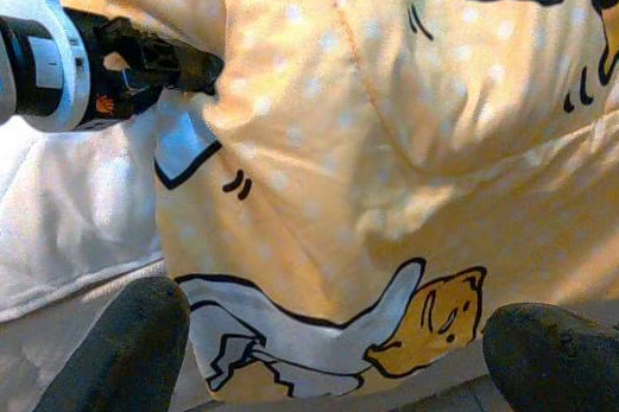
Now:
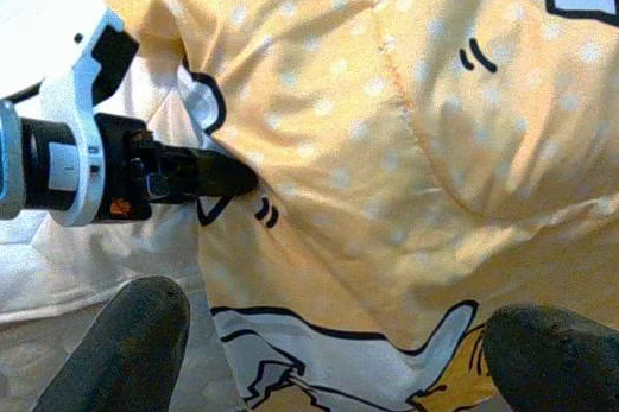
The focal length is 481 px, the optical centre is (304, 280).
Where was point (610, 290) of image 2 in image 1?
[539, 238]
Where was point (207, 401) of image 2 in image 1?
[180, 393]
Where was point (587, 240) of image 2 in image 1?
[513, 192]
